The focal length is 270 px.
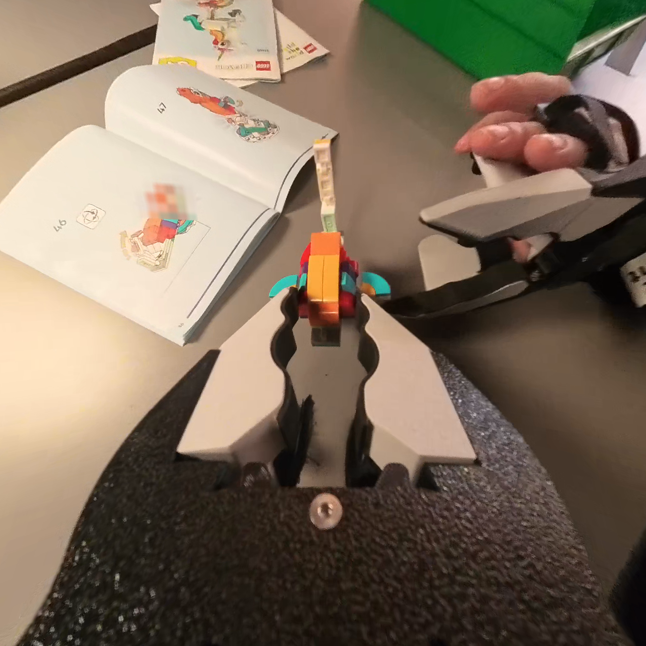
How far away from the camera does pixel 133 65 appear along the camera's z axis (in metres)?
0.273

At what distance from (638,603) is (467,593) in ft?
0.691

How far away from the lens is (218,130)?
0.726ft

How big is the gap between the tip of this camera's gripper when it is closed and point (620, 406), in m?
0.226

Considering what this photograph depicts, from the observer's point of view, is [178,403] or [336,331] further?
[336,331]

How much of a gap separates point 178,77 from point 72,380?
26.9cm

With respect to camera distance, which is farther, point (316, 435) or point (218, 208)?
point (218, 208)

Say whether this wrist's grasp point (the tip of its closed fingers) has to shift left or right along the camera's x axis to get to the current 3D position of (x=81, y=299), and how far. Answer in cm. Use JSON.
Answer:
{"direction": "left", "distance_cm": 16.2}

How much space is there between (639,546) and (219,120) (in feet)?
1.350

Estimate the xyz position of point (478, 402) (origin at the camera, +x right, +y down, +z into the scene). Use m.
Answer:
(0.043, 0.022, 0.076)

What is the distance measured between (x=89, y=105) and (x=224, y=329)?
25.7 cm

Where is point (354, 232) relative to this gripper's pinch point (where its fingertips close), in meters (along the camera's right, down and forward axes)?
(0.026, -0.060, 0.073)

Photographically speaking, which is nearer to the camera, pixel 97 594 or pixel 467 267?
pixel 97 594

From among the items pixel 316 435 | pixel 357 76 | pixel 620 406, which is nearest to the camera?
pixel 316 435

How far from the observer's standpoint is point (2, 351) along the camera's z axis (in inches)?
6.48

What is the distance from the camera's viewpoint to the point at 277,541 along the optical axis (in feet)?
0.150

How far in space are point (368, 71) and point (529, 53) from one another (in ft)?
0.529

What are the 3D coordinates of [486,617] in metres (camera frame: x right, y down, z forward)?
(0.023, 0.042, 0.039)

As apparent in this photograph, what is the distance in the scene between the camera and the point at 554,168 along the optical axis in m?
0.123

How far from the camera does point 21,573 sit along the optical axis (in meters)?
0.130

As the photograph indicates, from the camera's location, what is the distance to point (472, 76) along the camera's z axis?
32.7 centimetres

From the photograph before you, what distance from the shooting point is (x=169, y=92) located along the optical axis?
228mm

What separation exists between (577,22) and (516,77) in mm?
190

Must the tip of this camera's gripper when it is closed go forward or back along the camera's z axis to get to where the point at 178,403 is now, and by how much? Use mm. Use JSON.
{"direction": "back", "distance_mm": 78}

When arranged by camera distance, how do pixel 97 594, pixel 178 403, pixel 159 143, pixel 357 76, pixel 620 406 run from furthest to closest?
pixel 357 76 → pixel 159 143 → pixel 620 406 → pixel 178 403 → pixel 97 594

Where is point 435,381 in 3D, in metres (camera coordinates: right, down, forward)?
(0.034, 0.018, 0.083)

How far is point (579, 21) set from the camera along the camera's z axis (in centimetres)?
23.5
